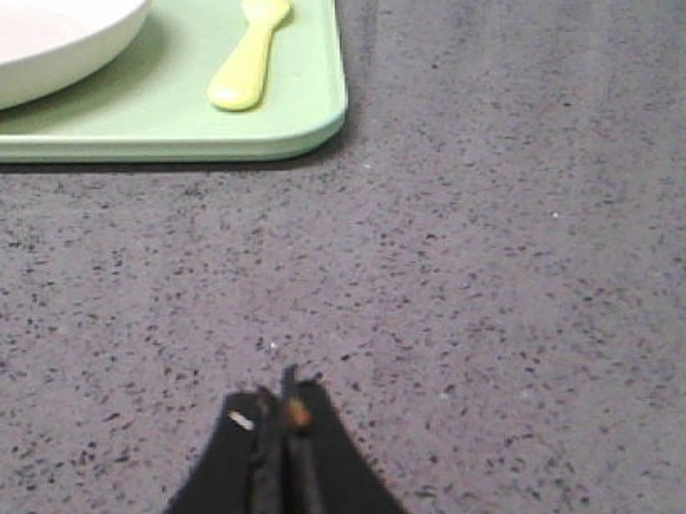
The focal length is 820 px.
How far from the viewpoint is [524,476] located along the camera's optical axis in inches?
7.50

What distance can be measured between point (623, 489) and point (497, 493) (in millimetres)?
27

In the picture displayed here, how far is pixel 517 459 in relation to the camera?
7.64 inches

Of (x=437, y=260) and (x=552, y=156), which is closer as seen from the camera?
(x=437, y=260)

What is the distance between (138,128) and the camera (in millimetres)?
329

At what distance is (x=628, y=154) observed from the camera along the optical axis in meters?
0.320

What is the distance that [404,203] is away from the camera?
288mm

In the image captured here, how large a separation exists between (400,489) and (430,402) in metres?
0.029

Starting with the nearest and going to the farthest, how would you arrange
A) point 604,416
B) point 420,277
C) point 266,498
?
point 266,498
point 604,416
point 420,277

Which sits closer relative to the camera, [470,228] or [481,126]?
[470,228]

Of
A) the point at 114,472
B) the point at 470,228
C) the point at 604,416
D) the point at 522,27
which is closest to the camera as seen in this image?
the point at 114,472

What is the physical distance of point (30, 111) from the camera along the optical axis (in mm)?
342

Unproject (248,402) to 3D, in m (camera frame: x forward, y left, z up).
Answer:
(0.112, 0.013, -0.020)

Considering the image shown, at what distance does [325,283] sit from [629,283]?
0.088 m

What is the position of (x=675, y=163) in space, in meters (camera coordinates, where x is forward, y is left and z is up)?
(0.314, -0.120, 0.034)

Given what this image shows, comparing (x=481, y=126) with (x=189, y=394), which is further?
(x=481, y=126)

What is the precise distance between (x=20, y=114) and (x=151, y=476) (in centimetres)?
21.1

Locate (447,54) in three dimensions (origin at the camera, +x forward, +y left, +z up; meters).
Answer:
(0.406, -0.051, 0.099)

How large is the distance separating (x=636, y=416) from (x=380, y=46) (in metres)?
0.260

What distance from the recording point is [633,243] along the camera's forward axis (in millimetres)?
270

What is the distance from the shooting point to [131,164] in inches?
12.13

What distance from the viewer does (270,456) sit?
0.093 metres

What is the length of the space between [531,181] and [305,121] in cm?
9.3
